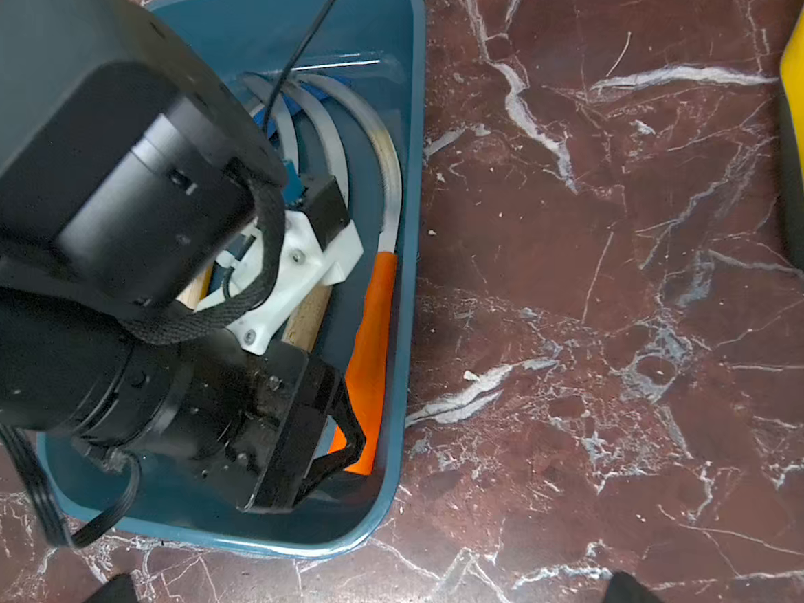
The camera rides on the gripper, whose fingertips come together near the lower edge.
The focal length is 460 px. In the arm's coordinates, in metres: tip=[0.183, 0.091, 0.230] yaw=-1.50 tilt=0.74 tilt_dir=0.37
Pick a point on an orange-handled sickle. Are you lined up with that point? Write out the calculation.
Orange-handled sickle: pixel (378, 326)
Where the gripper would land if lowered vertically: (454, 500)
Gap right in the image ~ -0.047 m
Gap up in the image ~ 0.107 m
Image right, in the arm's axes = (cos(yaw), sin(yaw)) = (cos(-1.50), sin(-1.50)) = (0.071, -0.997)
Image up, in the arm's axes = (-sin(yaw), cos(yaw)) = (0.997, 0.071)
Move = gap right * image right + gap up * image up = -0.047 * (0.071, -0.997) + 0.107 * (0.997, 0.071) = (0.103, 0.054) m
Goal = tip + move = (0.183, 0.091) + (0.103, 0.054) = (0.286, 0.145) m
Length of the move = sqrt(0.103**2 + 0.054**2) = 0.116 m
Lined up (within 0.02 m)? 0.116 >= 0.02, so no
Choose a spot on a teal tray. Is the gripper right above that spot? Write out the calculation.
Teal tray: pixel (289, 20)
Where the gripper would land if lowered vertically: (454, 500)
Gap right in the image ~ -0.109 m
Gap up in the image ~ 0.326 m
Image right, in the arm's axes = (cos(yaw), sin(yaw)) = (cos(-1.50), sin(-1.50)) = (0.071, -0.997)
Image up, in the arm's axes = (-sin(yaw), cos(yaw)) = (0.997, 0.071)
Move = gap right * image right + gap up * image up = -0.109 * (0.071, -0.997) + 0.326 * (0.997, 0.071) = (0.317, 0.132) m
Goal = tip + move = (0.183, 0.091) + (0.317, 0.132) = (0.500, 0.223) m
Length of the move = sqrt(0.317**2 + 0.132**2) = 0.343 m
Lined up (within 0.02 m)? 0.343 >= 0.02, so no
